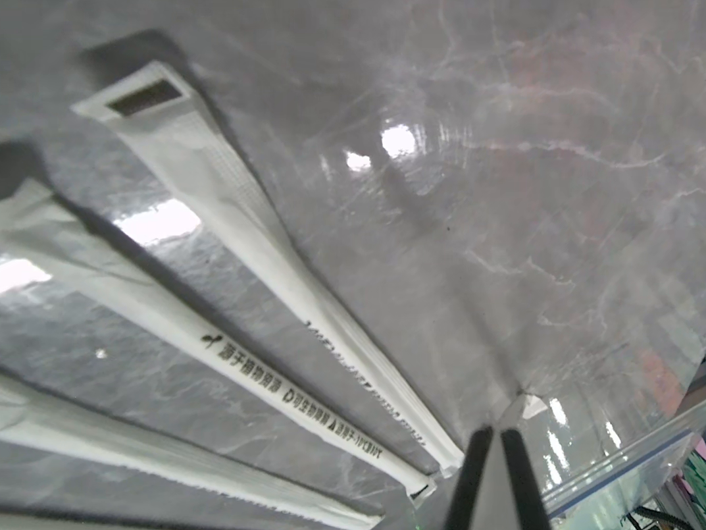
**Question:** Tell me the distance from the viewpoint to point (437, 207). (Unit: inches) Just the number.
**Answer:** 5

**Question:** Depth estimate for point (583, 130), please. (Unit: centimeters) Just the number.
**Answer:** 11

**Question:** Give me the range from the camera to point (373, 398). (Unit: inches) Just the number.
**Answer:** 7

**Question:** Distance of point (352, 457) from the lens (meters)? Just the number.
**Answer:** 0.21

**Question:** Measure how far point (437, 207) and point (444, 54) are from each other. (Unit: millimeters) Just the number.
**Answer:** 42

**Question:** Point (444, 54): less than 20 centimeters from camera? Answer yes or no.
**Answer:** Yes.

